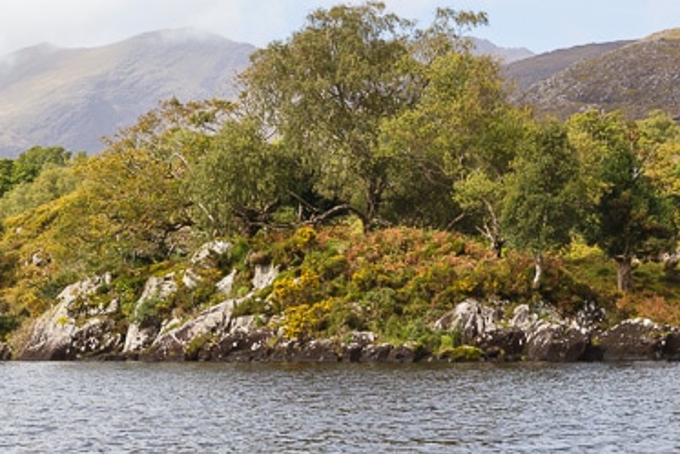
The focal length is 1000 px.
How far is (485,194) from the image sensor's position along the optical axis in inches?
3116

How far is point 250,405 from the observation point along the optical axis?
137 ft

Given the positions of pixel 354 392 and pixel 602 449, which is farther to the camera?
pixel 354 392

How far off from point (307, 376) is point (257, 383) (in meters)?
5.26

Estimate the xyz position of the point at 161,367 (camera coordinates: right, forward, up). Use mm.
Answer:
(-12423, 69813, -9804)

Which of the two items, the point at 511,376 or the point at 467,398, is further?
the point at 511,376

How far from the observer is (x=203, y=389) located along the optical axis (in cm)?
5052

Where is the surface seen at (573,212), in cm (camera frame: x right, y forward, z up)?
(1733, 7375, 106)

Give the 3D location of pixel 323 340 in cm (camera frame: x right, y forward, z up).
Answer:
(-118, 7296, -829)

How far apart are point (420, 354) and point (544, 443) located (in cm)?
4006

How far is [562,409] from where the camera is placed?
3830 centimetres

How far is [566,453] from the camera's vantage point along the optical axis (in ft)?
91.0

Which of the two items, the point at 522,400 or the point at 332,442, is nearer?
the point at 332,442

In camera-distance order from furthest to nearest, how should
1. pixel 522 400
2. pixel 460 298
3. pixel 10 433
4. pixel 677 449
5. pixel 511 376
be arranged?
pixel 460 298 → pixel 511 376 → pixel 522 400 → pixel 10 433 → pixel 677 449

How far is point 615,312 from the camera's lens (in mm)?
74790

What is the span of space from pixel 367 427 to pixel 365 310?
4037 cm

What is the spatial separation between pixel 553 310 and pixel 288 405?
35127 mm

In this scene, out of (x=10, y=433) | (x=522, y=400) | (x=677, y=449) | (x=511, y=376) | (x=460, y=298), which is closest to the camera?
(x=677, y=449)

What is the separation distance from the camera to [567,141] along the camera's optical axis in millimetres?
77809

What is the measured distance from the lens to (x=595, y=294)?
7611cm

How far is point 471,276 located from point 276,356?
1566 cm

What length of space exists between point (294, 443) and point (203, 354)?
46893mm

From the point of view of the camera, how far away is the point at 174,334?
79369 millimetres
